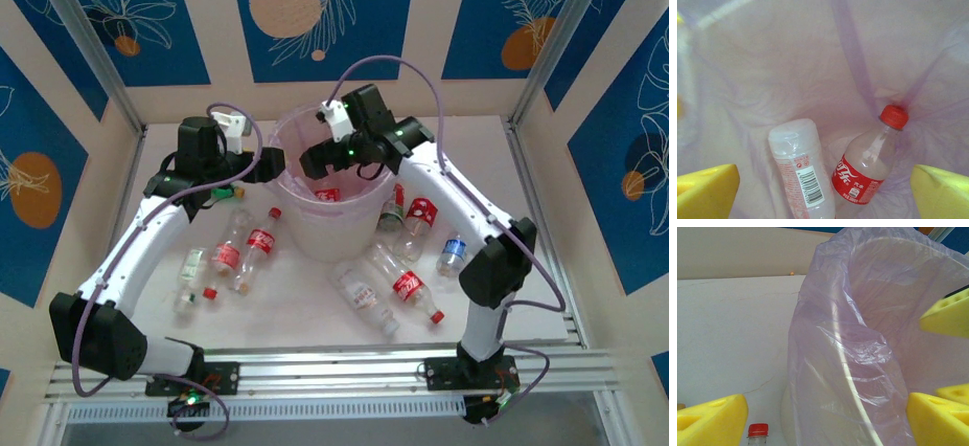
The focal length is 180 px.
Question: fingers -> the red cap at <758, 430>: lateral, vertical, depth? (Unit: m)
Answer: 0.103 left, 0.179 down, 0.116 forward

